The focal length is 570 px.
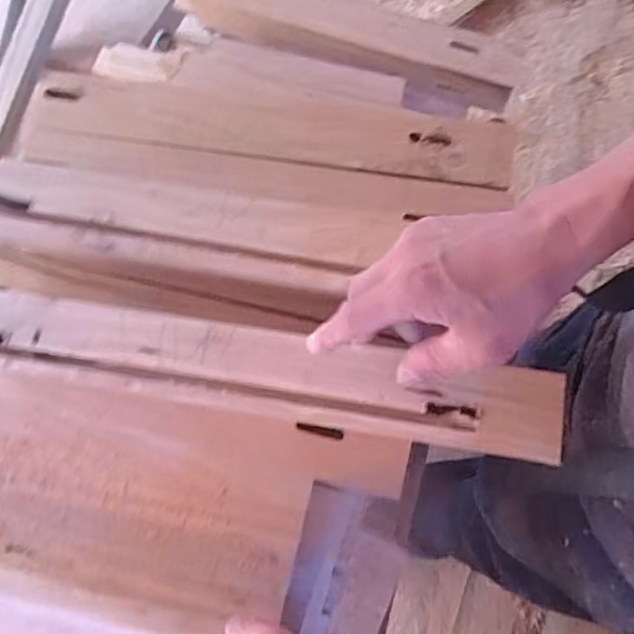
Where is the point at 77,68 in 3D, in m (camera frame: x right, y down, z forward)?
(-0.435, -0.452, 1.028)

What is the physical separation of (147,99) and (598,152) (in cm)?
141.5

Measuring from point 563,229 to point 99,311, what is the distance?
31.4 centimetres

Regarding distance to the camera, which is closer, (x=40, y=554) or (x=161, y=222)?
(x=161, y=222)

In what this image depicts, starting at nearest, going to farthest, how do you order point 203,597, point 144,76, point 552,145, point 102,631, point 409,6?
point 102,631 < point 203,597 < point 144,76 < point 552,145 < point 409,6

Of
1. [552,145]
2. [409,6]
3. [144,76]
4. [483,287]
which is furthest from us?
[409,6]

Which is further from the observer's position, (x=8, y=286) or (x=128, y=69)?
(x=128, y=69)

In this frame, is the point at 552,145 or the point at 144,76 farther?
the point at 552,145

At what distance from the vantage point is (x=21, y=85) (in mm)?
990

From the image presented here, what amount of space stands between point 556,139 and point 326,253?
141.4cm

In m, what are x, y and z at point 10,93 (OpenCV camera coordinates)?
(-0.540, -0.394, 0.996)

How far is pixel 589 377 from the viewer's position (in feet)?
1.663

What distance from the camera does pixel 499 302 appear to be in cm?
30.7

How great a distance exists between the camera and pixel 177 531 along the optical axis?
48.3cm

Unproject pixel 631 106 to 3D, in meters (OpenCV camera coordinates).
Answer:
(0.908, -0.607, 1.648)

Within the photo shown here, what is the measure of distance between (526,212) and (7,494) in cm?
47.0

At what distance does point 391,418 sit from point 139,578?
25.7 centimetres

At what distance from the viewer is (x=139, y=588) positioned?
47.3 centimetres

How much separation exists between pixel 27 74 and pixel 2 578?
2.842 ft

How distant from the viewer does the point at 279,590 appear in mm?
464

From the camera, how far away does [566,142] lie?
1588mm

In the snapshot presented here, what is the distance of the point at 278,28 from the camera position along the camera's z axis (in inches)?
28.27

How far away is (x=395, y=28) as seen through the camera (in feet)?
2.296
